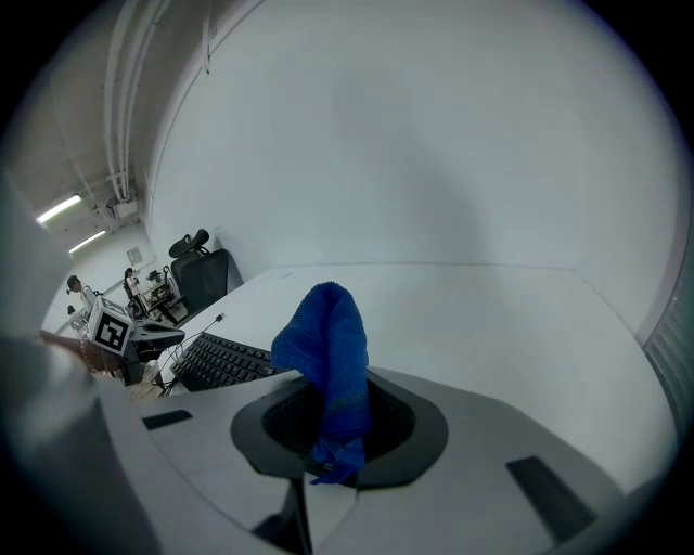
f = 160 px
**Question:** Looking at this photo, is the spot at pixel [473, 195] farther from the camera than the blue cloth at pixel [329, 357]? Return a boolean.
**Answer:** True

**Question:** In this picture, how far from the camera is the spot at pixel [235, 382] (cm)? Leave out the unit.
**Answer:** 19.9

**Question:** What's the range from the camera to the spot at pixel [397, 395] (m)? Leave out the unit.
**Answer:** 0.065

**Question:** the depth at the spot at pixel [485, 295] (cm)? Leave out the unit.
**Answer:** 27.2

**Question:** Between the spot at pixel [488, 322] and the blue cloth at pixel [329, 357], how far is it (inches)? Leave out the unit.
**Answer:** 10.9

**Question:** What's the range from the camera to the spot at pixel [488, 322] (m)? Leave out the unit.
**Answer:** 0.217

